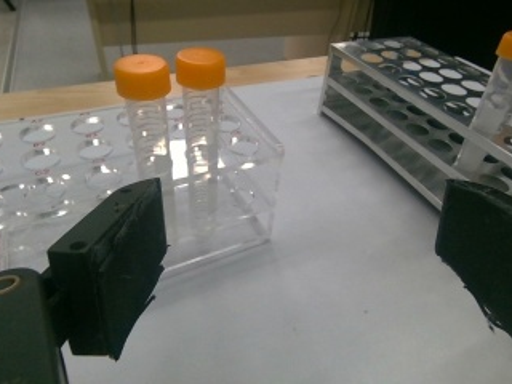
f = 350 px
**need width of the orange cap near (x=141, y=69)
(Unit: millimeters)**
19mm

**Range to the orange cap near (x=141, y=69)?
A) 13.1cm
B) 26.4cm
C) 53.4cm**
A) 13.1cm

